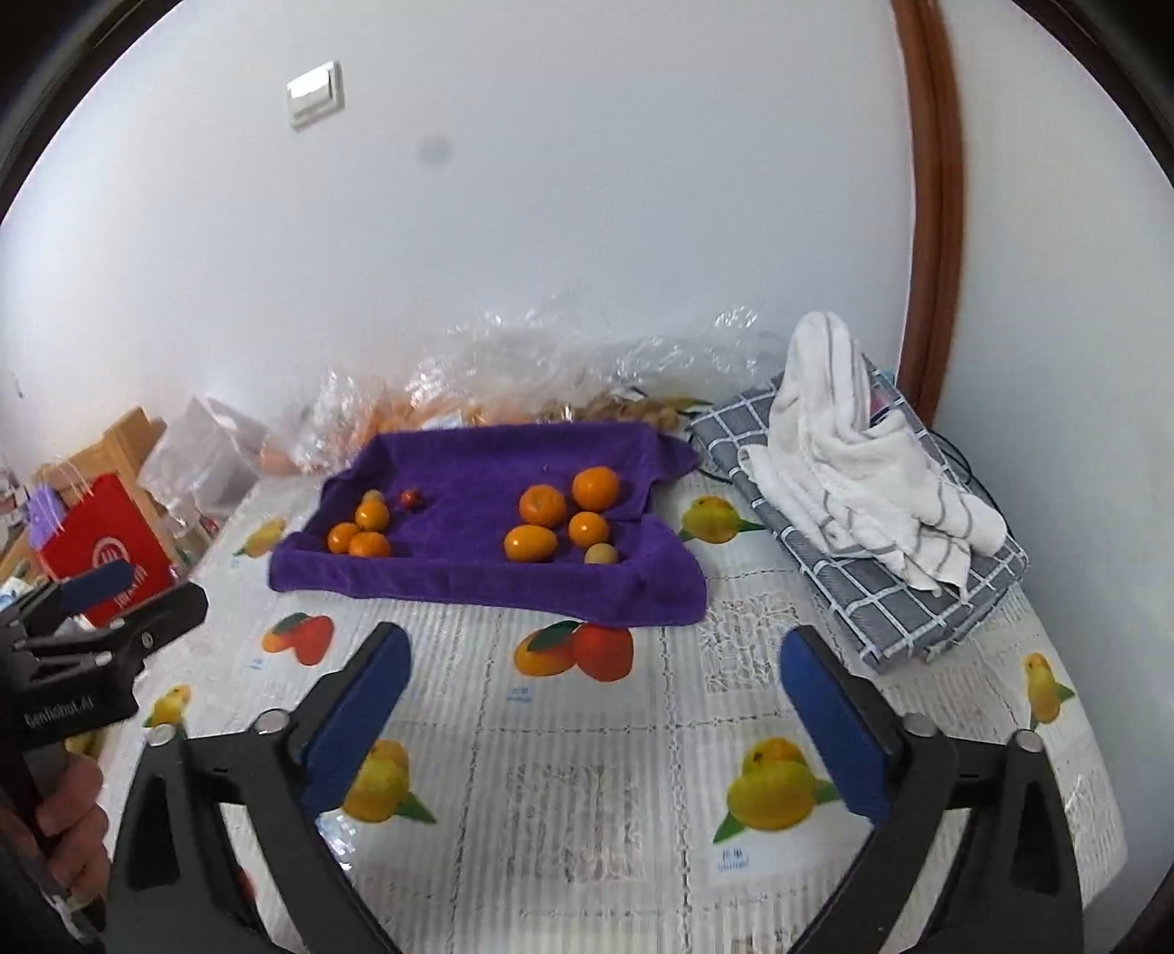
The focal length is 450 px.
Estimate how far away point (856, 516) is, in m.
0.30
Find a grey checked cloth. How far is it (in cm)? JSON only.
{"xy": [894, 621], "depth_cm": 25.3}
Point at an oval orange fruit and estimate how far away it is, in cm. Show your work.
Location: (527, 544)
Opposite edges: (503, 543), (557, 543)
Size in the image = 557 - 503 = 54 px
True size: about 4.3 cm
Depth = focal length * true size / size in the image = 450 * 4.3 / 54 = 35.8 cm
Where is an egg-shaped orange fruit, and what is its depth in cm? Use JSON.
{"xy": [340, 534], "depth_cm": 37.5}
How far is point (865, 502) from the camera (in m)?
0.30
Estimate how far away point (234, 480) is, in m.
0.57
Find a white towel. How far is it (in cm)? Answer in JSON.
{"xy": [858, 488], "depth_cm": 30.4}
